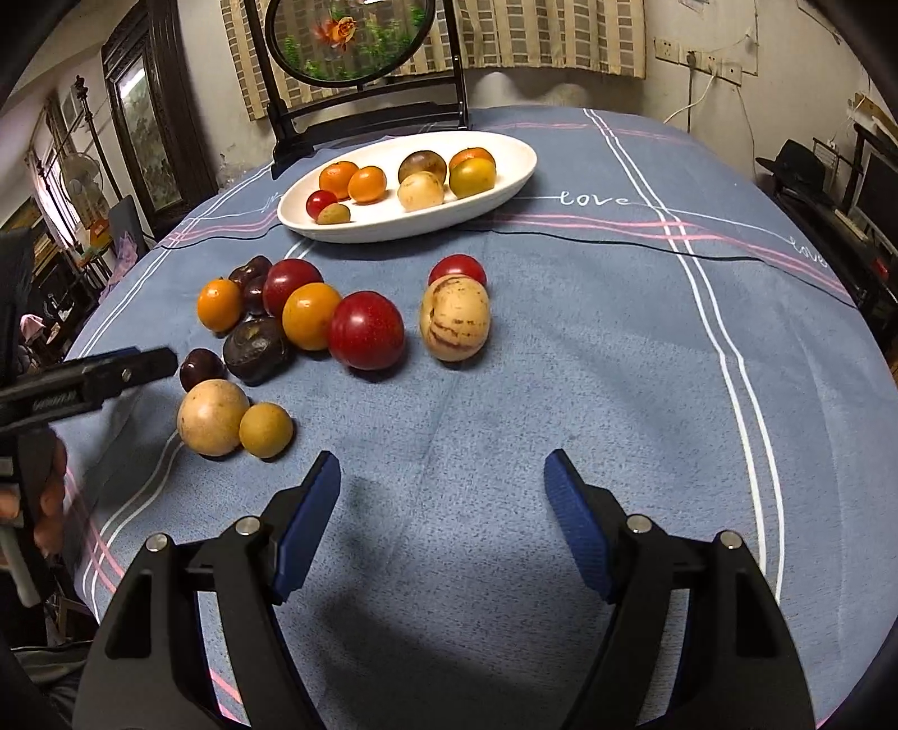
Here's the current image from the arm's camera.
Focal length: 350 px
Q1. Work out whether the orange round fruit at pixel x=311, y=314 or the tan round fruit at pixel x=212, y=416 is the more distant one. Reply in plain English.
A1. Looking at the orange round fruit at pixel x=311, y=314 and the tan round fruit at pixel x=212, y=416, the one further back is the orange round fruit.

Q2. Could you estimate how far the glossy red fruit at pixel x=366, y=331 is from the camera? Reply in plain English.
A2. By my estimate, the glossy red fruit at pixel x=366, y=331 is 15.0 cm from the camera.

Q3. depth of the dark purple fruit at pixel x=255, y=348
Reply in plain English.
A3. By my estimate, the dark purple fruit at pixel x=255, y=348 is 17.1 cm from the camera.

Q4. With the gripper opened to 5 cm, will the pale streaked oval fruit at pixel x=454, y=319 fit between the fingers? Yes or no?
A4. yes

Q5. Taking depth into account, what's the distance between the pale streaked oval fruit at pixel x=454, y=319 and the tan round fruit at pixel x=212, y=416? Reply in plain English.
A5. As the crow flies, the pale streaked oval fruit at pixel x=454, y=319 to the tan round fruit at pixel x=212, y=416 is 12.5 cm.

